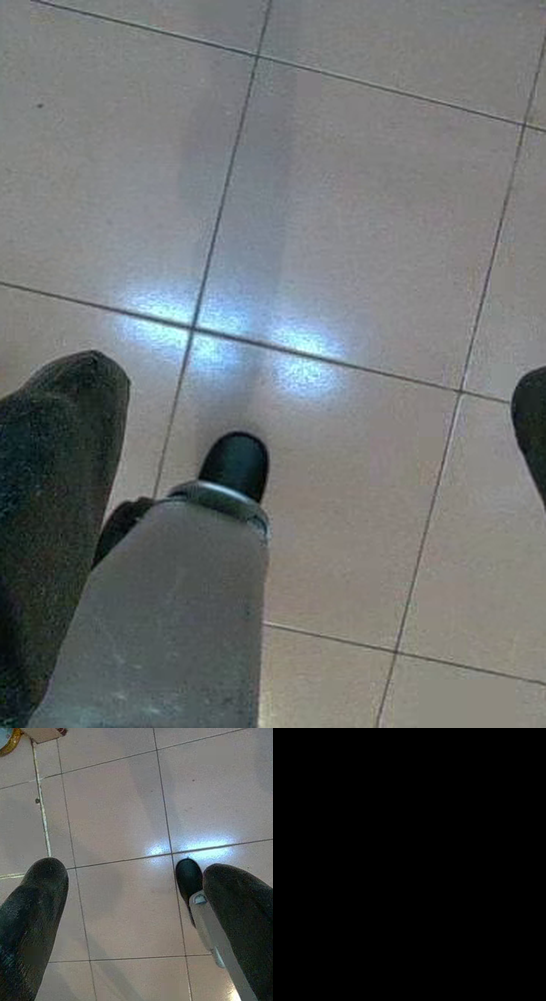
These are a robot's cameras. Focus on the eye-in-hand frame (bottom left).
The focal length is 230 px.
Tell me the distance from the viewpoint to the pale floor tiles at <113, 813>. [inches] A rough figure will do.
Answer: Approximately 26 in.
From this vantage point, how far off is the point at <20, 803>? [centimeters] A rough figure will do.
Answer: Approximately 71 cm.
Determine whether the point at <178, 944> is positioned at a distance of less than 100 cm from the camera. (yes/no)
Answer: Yes.
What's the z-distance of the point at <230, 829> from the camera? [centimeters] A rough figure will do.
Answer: Approximately 61 cm.
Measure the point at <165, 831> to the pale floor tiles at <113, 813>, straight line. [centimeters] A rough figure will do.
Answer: Approximately 16 cm.
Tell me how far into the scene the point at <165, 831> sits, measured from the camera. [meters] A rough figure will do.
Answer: Approximately 0.64 m.
